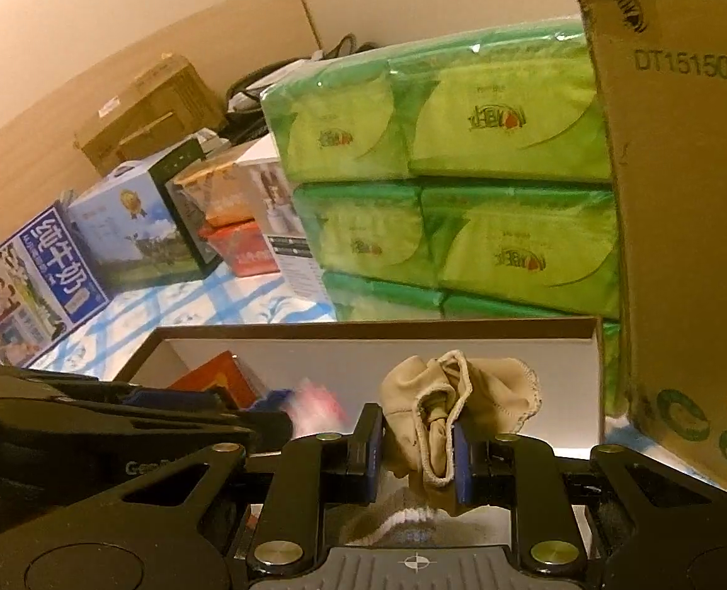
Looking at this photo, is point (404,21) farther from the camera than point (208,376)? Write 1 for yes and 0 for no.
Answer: 1
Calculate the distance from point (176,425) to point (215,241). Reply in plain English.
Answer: distance from point (176,425) to point (215,241) is roughly 21.0 inches
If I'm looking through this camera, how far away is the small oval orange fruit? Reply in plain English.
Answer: No small oval orange fruit in view, so I can't say.
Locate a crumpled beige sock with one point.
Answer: (449,409)
